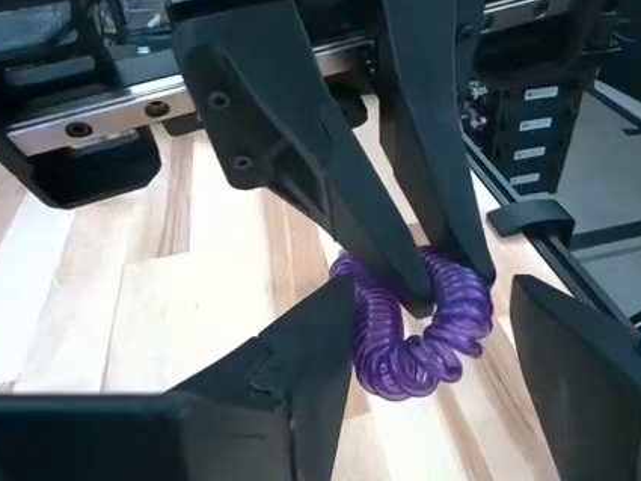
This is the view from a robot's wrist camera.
**How far does the purple spring keychain at (x=410, y=346) sit from the gripper fingertips? Round it.**
0.02 metres

